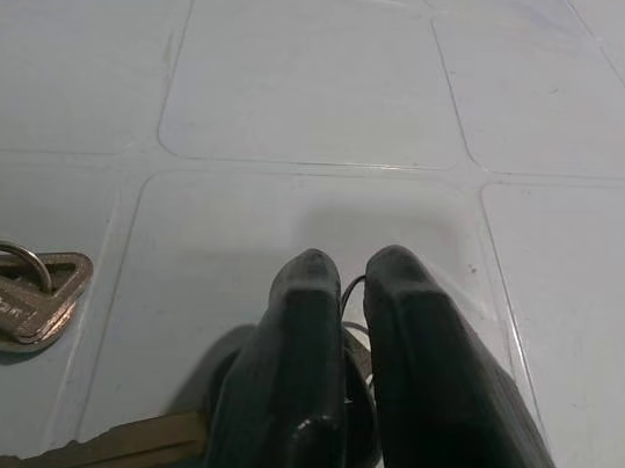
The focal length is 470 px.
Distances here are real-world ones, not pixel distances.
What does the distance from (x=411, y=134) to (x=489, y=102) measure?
51 millimetres

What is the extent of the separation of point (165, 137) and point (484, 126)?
122 millimetres

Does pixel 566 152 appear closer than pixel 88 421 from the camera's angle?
No

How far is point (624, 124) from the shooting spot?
218 mm

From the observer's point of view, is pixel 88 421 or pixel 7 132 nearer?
pixel 88 421

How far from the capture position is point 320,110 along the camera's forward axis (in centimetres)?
16.7

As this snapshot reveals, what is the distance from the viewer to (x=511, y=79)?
217 millimetres

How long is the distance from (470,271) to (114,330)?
0.330ft

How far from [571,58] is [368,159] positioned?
0.514 ft

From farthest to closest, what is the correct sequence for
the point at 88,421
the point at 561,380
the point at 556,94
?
the point at 556,94
the point at 561,380
the point at 88,421

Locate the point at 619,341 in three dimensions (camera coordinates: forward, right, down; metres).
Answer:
(0.140, 0.091, 0.032)

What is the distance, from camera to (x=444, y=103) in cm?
19.1

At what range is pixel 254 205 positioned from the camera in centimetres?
13.7

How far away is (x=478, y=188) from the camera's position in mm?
165

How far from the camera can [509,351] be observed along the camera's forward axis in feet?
0.43

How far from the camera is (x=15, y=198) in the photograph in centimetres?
12.4

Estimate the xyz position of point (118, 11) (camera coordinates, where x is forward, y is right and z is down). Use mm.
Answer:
(173, -71, -82)

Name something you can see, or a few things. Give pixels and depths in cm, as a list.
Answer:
- separate single key (88,447): 9.2 cm
